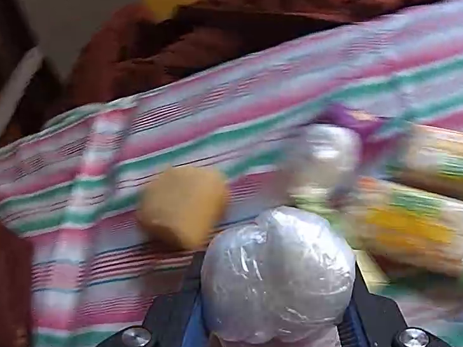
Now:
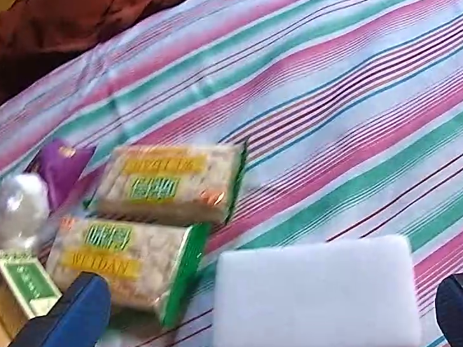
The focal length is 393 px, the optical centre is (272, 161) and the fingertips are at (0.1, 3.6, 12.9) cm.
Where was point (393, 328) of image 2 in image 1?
out of view
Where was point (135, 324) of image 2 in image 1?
[432, 286]
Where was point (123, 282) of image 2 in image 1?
[431, 245]
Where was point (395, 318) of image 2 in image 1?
out of view
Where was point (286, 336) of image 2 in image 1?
out of view
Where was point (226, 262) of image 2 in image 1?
out of view
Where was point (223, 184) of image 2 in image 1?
out of view
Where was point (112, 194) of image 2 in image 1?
[418, 165]
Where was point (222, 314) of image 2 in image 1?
out of view
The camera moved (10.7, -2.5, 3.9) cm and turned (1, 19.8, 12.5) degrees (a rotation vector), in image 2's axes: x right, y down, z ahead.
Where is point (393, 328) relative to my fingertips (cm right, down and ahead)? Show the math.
In image 1: out of view, so can't triangulate
Estimated depth ≈ 15.4 cm
Right of the camera ≈ 5.3 cm
Down from the camera ≈ 7.3 cm
From the fingertips = (right, down, depth) - fingertips = (5.3, 7.3, 15.4) - (0.1, 3.6, 12.9) = (5.2, 3.7, 2.5) cm
Between the fingers? no
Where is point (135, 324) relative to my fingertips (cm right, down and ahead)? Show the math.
In image 1: (432, 286)
Lens distortion: too large to triangulate
Estimated depth ≈ 19.9 cm
Right of the camera ≈ -7.7 cm
Down from the camera ≈ 9.2 cm
From the fingertips = (right, down, depth) - fingertips = (-7.7, 9.2, 19.9) - (0.1, 3.6, 12.9) = (-7.8, 5.6, 7.0) cm
Between the fingers? no
